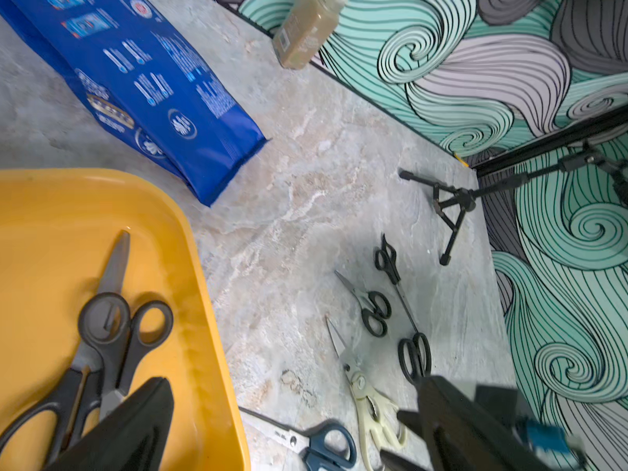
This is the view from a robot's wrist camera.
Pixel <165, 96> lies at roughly 0.23 m from the camera.
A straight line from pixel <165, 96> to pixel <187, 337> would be 0.20 m long.
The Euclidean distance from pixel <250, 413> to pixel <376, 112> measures 0.50 m.
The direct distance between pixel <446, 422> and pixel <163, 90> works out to 0.28 m.
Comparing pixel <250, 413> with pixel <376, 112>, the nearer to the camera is pixel <250, 413>.
